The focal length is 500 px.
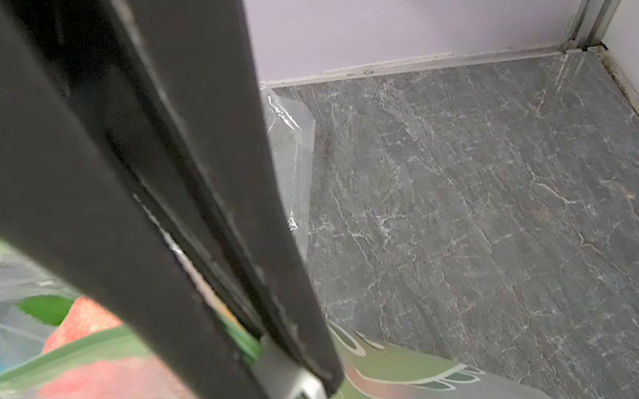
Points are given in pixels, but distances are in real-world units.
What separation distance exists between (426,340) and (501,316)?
0.07 m

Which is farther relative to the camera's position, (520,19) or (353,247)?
(520,19)

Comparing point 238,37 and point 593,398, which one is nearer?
point 238,37

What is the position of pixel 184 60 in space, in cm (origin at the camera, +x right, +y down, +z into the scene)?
(-1.7, -1.7, 6.4)

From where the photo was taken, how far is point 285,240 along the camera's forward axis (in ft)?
0.26

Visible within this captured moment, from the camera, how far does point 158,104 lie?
0.06m

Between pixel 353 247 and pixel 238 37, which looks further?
pixel 353 247

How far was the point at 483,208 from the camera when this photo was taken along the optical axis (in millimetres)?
522

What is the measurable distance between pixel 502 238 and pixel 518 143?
124mm

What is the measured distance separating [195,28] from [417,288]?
16.96 inches

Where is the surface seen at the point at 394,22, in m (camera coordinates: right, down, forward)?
(0.094, -0.211, 0.653)

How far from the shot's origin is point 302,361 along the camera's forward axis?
88mm

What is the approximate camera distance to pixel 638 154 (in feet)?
1.84

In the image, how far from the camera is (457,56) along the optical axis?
0.71 metres

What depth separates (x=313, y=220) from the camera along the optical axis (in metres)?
0.52

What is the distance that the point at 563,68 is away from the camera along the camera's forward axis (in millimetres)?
644

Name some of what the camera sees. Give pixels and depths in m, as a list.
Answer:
- grey zipper slider (290, 385): 0.087 m

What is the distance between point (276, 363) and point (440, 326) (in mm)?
385
